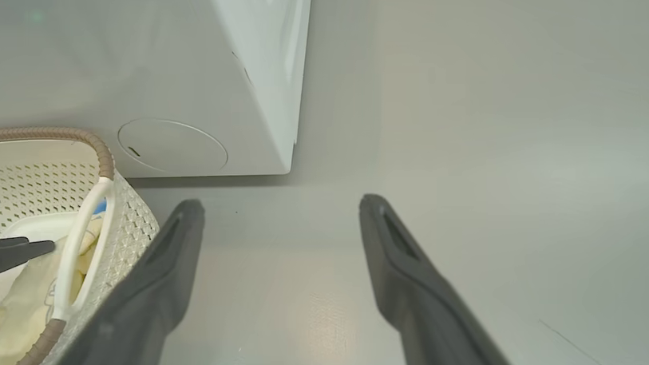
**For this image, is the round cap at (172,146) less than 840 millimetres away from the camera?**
yes

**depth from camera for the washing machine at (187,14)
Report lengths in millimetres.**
Roughly 224 millimetres from the viewpoint.

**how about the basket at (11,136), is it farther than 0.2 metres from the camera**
yes

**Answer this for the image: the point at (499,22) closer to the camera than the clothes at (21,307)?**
no

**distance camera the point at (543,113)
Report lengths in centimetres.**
It's 42.9 centimetres away.

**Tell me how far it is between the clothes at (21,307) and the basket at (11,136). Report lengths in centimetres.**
Roughly 16.9 centimetres.

